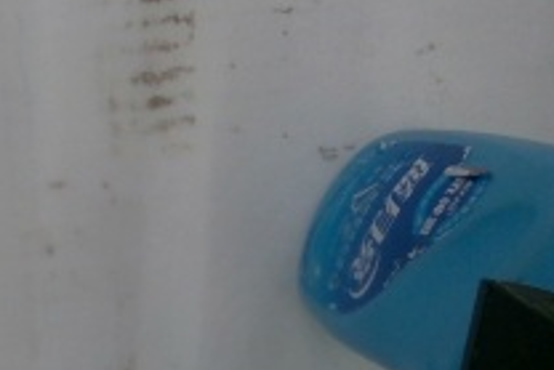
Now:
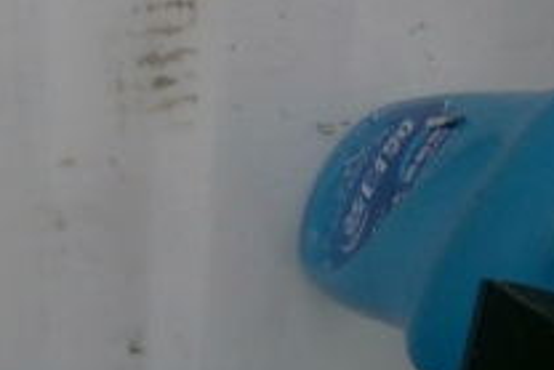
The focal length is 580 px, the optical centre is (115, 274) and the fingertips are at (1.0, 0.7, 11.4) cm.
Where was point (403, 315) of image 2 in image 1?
out of view
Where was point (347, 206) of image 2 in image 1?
[355, 246]
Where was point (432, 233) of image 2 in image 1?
[456, 305]
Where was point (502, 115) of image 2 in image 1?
[534, 181]
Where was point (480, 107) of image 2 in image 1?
[508, 162]
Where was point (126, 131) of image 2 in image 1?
[119, 153]
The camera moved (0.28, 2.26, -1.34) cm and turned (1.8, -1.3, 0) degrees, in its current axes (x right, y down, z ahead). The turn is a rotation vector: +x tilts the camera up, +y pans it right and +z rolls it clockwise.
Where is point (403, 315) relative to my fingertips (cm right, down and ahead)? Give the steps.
Match in image 1: out of view, so can't triangulate
Depth ≈ 16.6 cm
Right of the camera = (x - centre x) · depth / focal length = (403 - 115) · 16.6 / 580 = 8.2 cm
Down from the camera = (y - centre y) · depth / focal length = (315 - 274) · 16.6 / 580 = 1.2 cm
Offset = (right, down, depth) - fingertips = (8.2, 1.2, 16.6) - (1.0, 0.7, 11.4) = (7.2, 0.5, 5.2) cm
Would the fingertips close on that exact spot? no
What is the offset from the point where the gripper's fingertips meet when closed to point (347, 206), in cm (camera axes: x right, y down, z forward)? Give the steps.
Match in image 1: (355, 246)
Lens distortion: small
Corrected for the turn = (355, 246) rotated by (-1.8, 1.3, 0) degrees = (370, 264)
Parallax in y = 264 - 206 = 58 px
Pixels from centre = 264 - 274 = -10 px
Depth = (focal length · move down - pixels from centre · move ahead) / parallax = (580 · 2.26 - (-10) · (-1.34)) / 58 = (1310.8 - 13.4) / 58 = 1297.4 / 58 = 22.4 cm
Right of the camera = (x - centre x) · depth / focal length = (347 - 115) · 22.4 / 580 = 9.0 cm
Down from the camera = (y - centre y) · depth / focal length = (206 - 274) · 22.4 / 580 = -2.6 cm
Offset = (right, down, depth) - fingertips = (9.0, -2.6, 22.4) - (1.0, 0.7, 11.4) = (8.0, -3.3, 11.0) cm
Would the fingertips close on that exact spot? no
